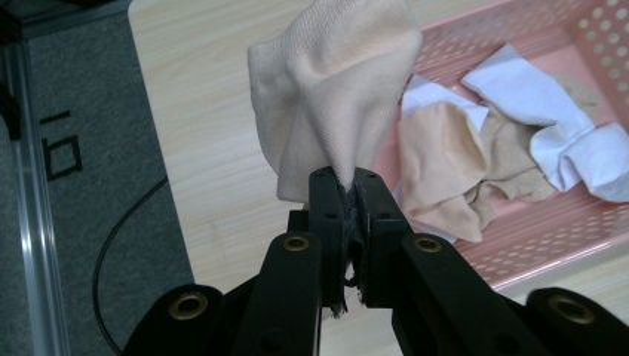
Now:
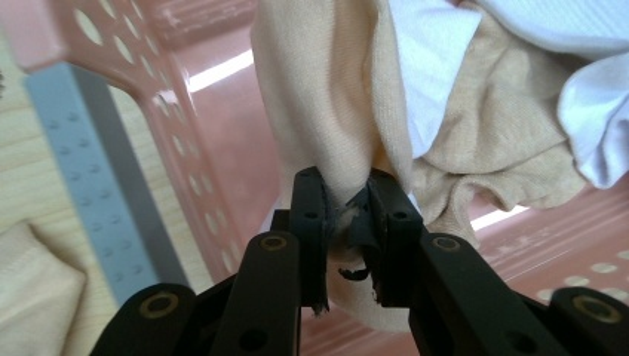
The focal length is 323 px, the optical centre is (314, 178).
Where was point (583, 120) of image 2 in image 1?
[545, 156]
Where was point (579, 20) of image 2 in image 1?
[540, 109]
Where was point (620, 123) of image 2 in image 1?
[565, 157]
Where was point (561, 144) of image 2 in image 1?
[535, 167]
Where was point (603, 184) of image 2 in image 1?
[563, 189]
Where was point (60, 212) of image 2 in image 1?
hidden
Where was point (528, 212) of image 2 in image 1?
[524, 204]
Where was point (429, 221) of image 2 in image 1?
[469, 202]
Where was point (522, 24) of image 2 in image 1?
[510, 111]
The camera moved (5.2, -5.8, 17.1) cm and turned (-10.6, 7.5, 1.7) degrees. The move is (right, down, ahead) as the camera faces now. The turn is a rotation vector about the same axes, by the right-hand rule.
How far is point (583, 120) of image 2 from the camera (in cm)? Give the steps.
Match in image 1: (545, 156)
Lens distortion: small
Without the rotation = (545, 156) rotated by (10.6, -7.5, -1.7) degrees = (490, 93)
Shift in x = 490 − 583 = -93 px
Pixels from centre = 490 − 314 = 176 px
Depth = (focal length × move right − pixels from centre × move ahead) ÷ shift = (323 × 5.2 − 176 × 17.1) ÷ (-93) = (1679.6 − 3009.6) ÷ (-93) = -1330 ÷ (-93) = 14.3 cm
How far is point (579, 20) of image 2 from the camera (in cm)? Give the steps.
Match in image 1: (540, 109)
Lens distortion: small
Without the rotation = (540, 109) rotated by (10.6, -7.5, -1.7) degrees = (490, 45)
Shift in x = 490 − 579 = -89 px
Pixels from centre = 490 − 314 = 176 px
Depth = (focal length × move right − pixels from centre × move ahead) ÷ shift = (323 × 5.2 − 176 × 17.1) ÷ (-89) = (1679.6 − 3009.6) ÷ (-89) = -1330 ÷ (-89) = 14.9 cm
